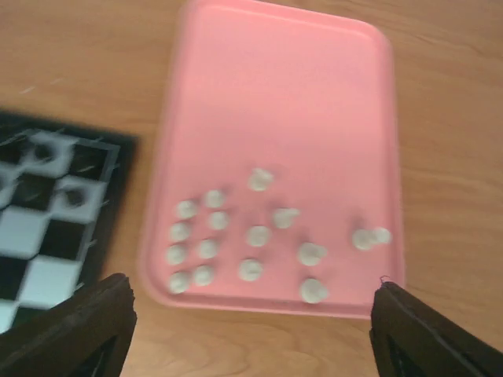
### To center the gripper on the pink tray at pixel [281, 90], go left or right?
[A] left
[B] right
[B] right

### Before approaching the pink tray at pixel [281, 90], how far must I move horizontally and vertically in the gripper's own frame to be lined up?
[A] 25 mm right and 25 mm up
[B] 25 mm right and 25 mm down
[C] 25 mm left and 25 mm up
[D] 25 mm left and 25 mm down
[A] 25 mm right and 25 mm up

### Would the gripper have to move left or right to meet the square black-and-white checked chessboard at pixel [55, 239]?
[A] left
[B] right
[A] left

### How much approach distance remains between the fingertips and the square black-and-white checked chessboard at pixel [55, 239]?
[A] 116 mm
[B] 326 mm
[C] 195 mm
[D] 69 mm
[A] 116 mm

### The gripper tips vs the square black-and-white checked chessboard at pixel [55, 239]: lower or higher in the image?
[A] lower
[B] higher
[A] lower

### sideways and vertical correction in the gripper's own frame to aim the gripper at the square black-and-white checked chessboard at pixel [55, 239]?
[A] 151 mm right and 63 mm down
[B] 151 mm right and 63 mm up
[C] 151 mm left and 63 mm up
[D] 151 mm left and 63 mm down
[D] 151 mm left and 63 mm down

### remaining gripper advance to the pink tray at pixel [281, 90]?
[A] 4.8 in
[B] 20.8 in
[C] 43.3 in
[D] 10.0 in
[D] 10.0 in

